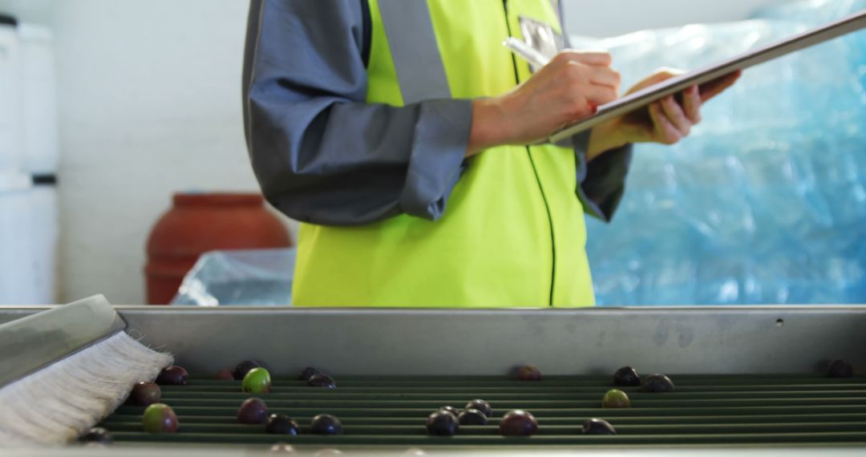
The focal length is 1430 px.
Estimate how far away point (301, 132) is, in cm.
150.0
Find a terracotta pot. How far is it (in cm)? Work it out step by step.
Pixel: (205, 235)
Edges: (144, 268), (264, 208)
Size in pixels = sqrt((264 - 144)^2 + (268 - 208)^2) = 134 px
Real size ≈ 32.7 cm
Depth = focal length * real size / size in pixels = 1430 * 32.7 / 134 = 349.0 cm
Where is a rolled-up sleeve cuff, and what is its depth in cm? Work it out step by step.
Pixel: (436, 156)
Edges: (419, 216), (453, 99)
Size in pixels = sqrt((453 - 419)^2 + (216 - 99)^2) = 122 px
Real size ≈ 12.9 cm
Depth = focal length * real size / size in pixels = 1430 * 12.9 / 122 = 151.2 cm
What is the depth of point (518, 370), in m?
1.34
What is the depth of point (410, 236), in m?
1.57
